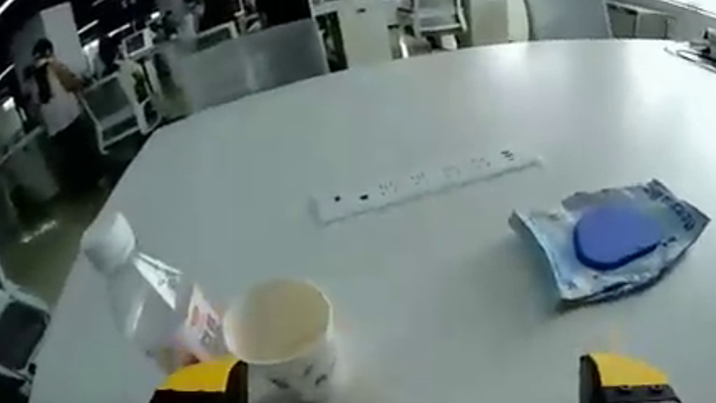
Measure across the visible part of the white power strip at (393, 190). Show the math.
Real size: about 28.5 cm
Endpoints: (314, 212), (524, 154)
Apparent size = sqrt((524 - 314)^2 + (212 - 154)^2) = 218 px
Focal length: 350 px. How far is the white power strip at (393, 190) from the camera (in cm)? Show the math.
Distance from the camera = focal length * real size / apparent size = 350 * 28.5 / 218 = 45.8 cm
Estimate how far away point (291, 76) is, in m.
0.921
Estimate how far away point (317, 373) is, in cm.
20.3
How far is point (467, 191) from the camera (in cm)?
41.5
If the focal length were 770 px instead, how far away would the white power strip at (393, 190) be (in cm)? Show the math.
Distance from the camera = focal length * real size / apparent size = 770 * 28.5 / 218 = 100.7 cm
